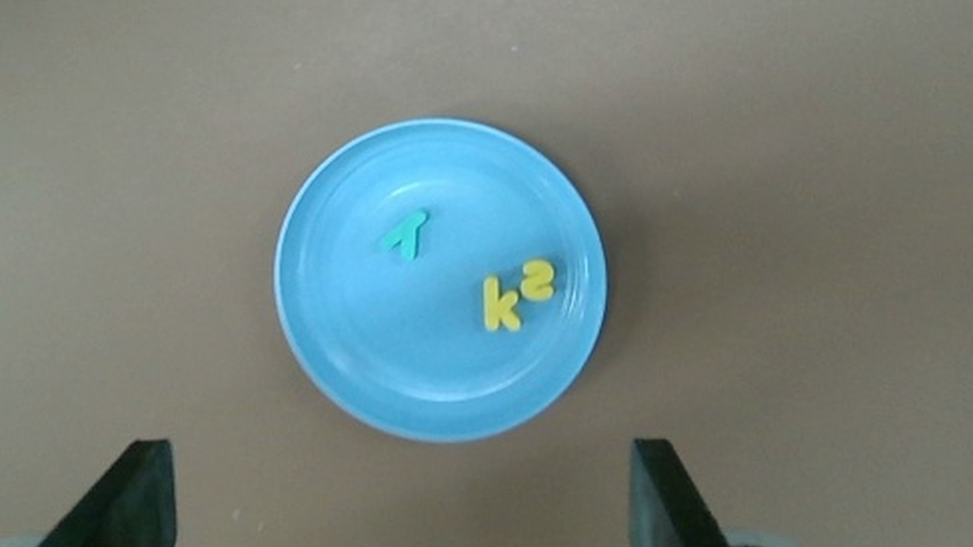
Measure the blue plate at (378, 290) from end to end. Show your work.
Actual size ≈ 19.7 cm
Endpoints: (276, 280), (604, 280)
Size in pixels = 604 − 276 = 328 px
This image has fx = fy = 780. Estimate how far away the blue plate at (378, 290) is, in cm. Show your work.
Distance from the camera = focal length × actual size / size in pixels = 780 × 19.7 / 328 = 46.8 cm
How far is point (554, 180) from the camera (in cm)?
44.9
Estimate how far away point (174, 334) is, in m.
0.505
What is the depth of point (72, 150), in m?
0.494
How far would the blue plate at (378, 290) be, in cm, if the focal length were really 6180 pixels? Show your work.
Distance from the camera = focal length × actual size / size in pixels = 6180 × 19.7 / 328 = 371.2 cm
